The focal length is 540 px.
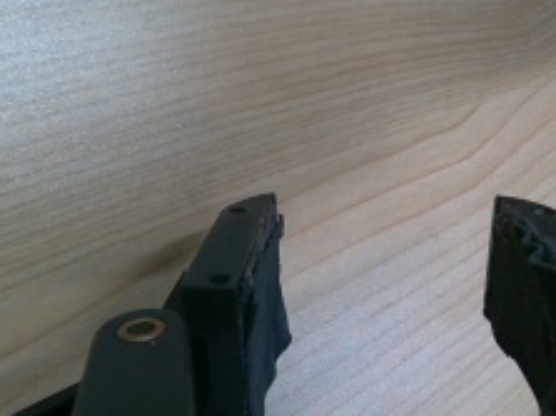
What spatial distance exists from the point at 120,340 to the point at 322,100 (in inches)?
3.23

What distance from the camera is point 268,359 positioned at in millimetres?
91

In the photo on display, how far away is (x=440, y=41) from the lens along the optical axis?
15.0 cm

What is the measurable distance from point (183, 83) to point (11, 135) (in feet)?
0.113

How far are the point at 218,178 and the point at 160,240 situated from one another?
18 mm

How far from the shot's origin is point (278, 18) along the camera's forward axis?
0.419ft

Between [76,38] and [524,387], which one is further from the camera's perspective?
[524,387]

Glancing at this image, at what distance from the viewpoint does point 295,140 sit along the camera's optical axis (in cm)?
13.0

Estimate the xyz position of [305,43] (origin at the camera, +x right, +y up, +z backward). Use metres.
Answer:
(0.007, 0.039, -0.131)

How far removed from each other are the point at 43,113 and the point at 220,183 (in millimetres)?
37

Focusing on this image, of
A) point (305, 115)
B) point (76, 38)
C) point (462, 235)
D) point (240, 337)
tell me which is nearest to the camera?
point (240, 337)

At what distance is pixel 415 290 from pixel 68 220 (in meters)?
0.089

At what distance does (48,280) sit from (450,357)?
4.28 inches

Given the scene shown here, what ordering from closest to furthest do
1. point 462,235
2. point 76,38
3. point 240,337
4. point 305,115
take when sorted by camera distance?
point 240,337, point 76,38, point 305,115, point 462,235

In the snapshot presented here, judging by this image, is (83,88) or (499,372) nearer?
(83,88)

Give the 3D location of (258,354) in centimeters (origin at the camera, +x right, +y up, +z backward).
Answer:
(-0.3, -2.3, -8.4)

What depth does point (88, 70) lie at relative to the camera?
10.9 cm

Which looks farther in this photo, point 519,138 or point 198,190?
point 519,138

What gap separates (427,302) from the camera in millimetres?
149

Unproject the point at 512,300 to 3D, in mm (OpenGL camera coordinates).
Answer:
(41, -16, -90)

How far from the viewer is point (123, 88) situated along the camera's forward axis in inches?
4.41

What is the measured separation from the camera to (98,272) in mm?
110

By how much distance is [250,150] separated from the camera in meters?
0.125
